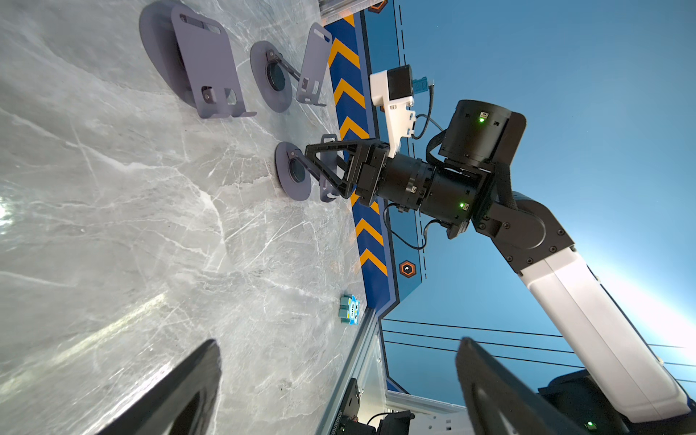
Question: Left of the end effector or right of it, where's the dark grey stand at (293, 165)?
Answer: left

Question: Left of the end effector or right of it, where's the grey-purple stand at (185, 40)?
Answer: left

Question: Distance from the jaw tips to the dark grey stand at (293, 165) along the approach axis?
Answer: approximately 29.4 centimetres

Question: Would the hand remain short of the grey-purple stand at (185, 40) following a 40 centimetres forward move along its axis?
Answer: nope

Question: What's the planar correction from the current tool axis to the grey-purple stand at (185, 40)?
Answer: 12.8 centimetres to the left and 11.7 centimetres up

